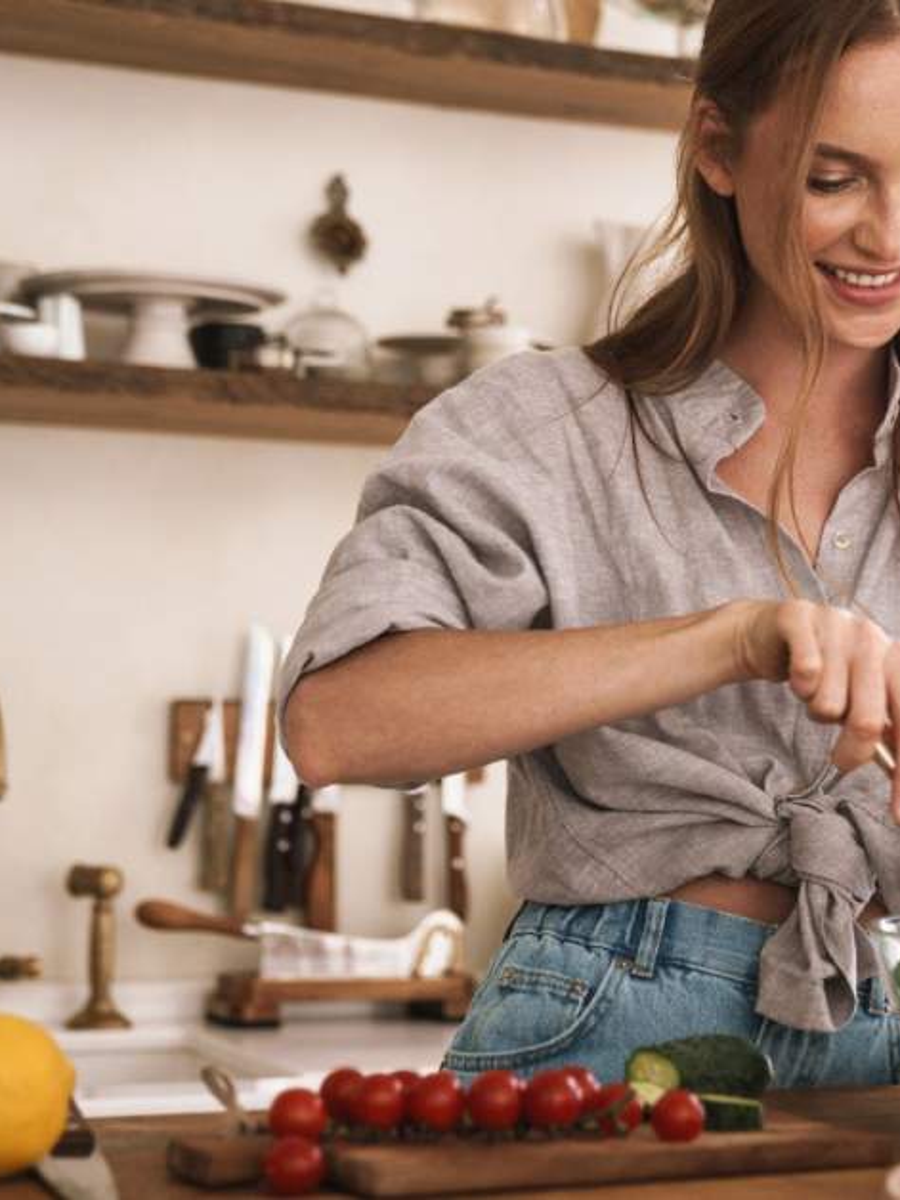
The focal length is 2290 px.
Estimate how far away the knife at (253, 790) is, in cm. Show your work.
Opposite edges: (263, 626), (239, 918)
Actual size across the line of sight ≈ 37.7 cm
Size in the image = √((263 − 239)² + (918 − 626)²) = 293 px
Distance = focal length × actual size / size in the image = 2290 × 37.7 / 293 = 294.7 cm
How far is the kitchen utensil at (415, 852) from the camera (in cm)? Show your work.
Opposite edges: (414, 789), (412, 902)
Actual size across the line of sight ≈ 14.9 cm
Size in the image = √((414 − 412)² + (902 − 789)²) = 113 px
Distance = focal length × actual size / size in the image = 2290 × 14.9 / 113 = 302.0 cm
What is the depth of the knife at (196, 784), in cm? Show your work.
Opposite edges: (219, 700), (175, 850)
Actual size across the line of sight ≈ 20.1 cm
Size in the image = √((219 − 175)² + (850 − 700)²) = 156 px
Distance = focal length × actual size / size in the image = 2290 × 20.1 / 156 = 295.1 cm
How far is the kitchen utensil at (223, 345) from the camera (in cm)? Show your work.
Opposite edges: (188, 340), (268, 340)
Actual size across the line of sight ≈ 9.7 cm
Size in the image = 268 − 188 = 80 px
Distance = focal length × actual size / size in the image = 2290 × 9.7 / 80 = 277.7 cm
